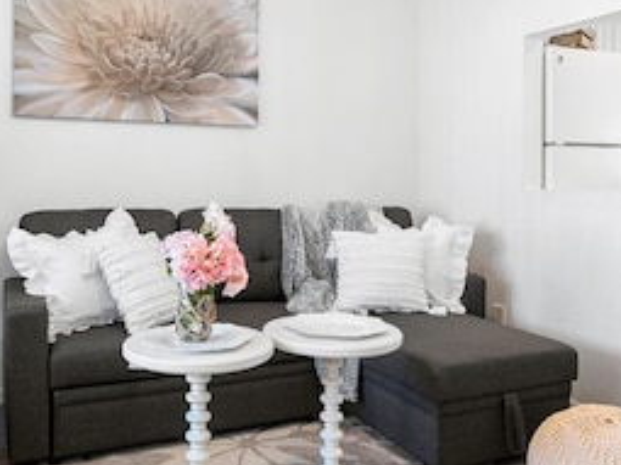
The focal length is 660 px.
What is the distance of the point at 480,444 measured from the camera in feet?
8.89

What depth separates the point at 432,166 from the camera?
14.1ft

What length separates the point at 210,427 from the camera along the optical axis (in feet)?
9.64

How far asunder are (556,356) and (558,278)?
0.78 metres

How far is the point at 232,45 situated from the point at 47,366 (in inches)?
81.4

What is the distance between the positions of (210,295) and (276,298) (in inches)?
54.4

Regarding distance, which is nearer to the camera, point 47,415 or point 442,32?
point 47,415

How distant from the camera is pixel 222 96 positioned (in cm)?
370

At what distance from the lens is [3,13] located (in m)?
3.13

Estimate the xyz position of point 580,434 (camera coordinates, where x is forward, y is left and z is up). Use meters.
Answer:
(2.42, -0.91, -0.68)

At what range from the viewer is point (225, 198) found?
380cm

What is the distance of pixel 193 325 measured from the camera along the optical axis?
2170mm

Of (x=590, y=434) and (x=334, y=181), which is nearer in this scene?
(x=590, y=434)

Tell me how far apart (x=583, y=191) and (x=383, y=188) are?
1243mm

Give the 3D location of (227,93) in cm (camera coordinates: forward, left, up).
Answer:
(371, 49, 81)

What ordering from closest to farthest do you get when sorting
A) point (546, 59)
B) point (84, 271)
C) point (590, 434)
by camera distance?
point (590, 434)
point (84, 271)
point (546, 59)

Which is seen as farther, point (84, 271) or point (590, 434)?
point (84, 271)

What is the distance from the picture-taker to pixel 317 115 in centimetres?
405

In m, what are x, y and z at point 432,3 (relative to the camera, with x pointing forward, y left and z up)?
(4.25, -0.76, 1.49)

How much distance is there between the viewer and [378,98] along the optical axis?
4.25 meters

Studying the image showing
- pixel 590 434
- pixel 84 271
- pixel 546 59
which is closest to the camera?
pixel 590 434

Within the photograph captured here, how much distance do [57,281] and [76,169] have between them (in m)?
0.82

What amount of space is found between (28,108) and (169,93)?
75 centimetres
